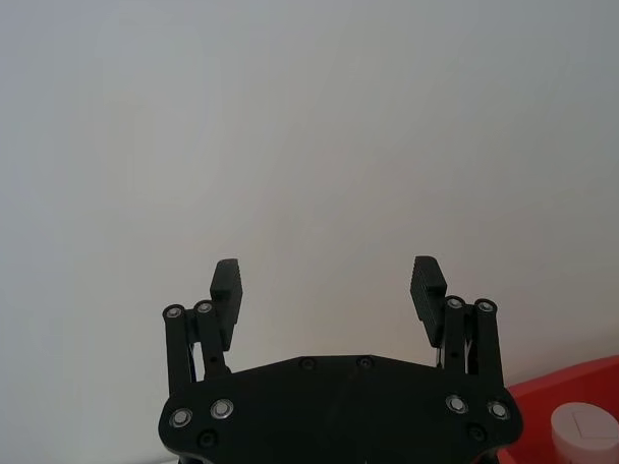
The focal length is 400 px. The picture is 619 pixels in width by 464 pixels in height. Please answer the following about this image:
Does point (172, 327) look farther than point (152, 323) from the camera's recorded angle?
No

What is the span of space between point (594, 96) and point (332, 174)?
27.7 centimetres

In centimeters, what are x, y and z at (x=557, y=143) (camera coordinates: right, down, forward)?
(25.7, -9.1, 41.0)

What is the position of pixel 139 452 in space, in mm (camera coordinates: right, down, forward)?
(-204, 266, 476)

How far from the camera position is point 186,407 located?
0.349 ft

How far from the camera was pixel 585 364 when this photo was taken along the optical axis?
0.42m

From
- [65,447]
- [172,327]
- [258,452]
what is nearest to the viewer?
[258,452]

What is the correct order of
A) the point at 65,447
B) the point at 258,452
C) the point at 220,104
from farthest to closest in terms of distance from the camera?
1. the point at 65,447
2. the point at 220,104
3. the point at 258,452

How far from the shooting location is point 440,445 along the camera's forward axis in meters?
0.10

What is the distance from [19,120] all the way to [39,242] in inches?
4.58

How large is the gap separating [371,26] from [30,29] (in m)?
0.30

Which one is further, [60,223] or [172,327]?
[60,223]

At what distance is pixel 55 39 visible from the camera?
35.0 cm

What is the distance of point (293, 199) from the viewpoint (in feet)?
1.32

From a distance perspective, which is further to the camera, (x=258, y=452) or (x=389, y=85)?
(x=389, y=85)

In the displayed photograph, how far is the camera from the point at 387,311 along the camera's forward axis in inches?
17.43

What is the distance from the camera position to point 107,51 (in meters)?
0.35

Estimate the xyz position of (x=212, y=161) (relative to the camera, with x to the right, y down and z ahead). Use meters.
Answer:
(-0.093, -0.068, 0.386)

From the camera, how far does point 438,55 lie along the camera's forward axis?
0.38 meters

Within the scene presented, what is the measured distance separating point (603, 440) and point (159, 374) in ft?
1.40

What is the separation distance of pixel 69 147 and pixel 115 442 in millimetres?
340

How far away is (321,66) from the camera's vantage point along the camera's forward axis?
370 mm

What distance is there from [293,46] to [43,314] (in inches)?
14.55
